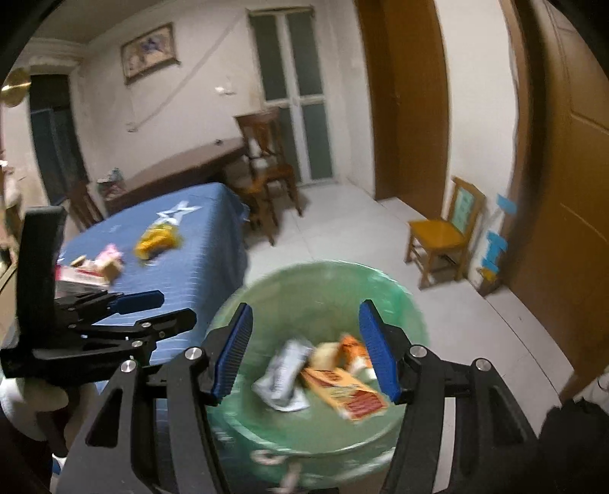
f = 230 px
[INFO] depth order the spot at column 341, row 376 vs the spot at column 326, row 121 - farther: The spot at column 326, row 121
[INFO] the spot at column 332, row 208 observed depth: 1.99 metres
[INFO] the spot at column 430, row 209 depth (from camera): 1.55 metres
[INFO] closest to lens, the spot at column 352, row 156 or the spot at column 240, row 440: The spot at column 240, row 440
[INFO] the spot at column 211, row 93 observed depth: 1.65 metres
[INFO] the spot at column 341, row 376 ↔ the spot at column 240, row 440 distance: 0.17 metres
